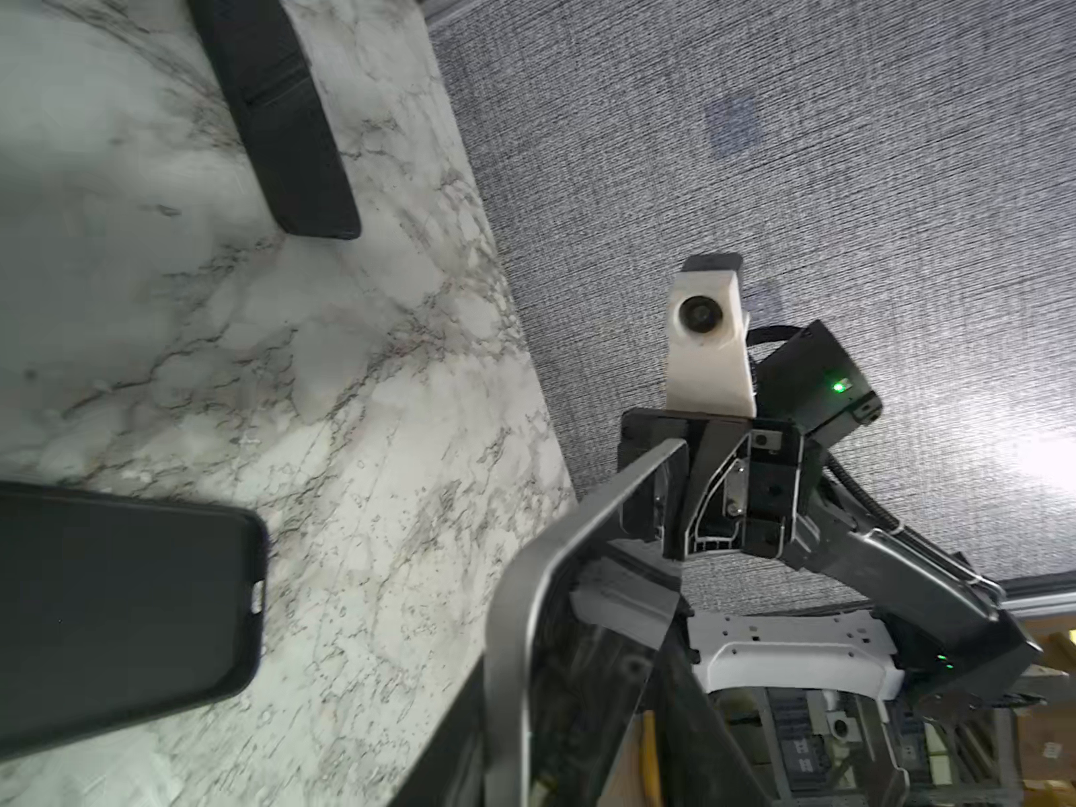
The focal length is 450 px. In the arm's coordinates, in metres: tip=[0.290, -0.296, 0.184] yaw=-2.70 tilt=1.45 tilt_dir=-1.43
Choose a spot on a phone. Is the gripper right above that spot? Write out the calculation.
Phone: pixel (88, 606)
Spot straight below the gripper: (38, 757)
Offset right in the picture ≈ -0.013 m (as if seen from straight overhead; perspective puts the point's pixel right of the landing spot)
Offset up in the picture ≈ 0.038 m
Picture right, in the arm's axes = (cos(yaw), sin(yaw)) = (cos(-2.70), sin(-2.70)) = (-0.904, -0.427)
Picture up, in the arm's axes = (-sin(yaw), cos(yaw)) = (0.427, -0.904)
Move = offset right · picture right + offset up · picture up = -0.013 · (-0.904, -0.427) + 0.038 · (0.427, -0.904) = (0.028, -0.029) m
Target = tip + move = (0.290, -0.296) + (0.028, -0.029) = (0.318, -0.325) m
Length of the move = √(0.028² + (-0.029)²) = 0.040 m
Lined up (within 0.02 m)? 0.040 ≥ 0.02, so no
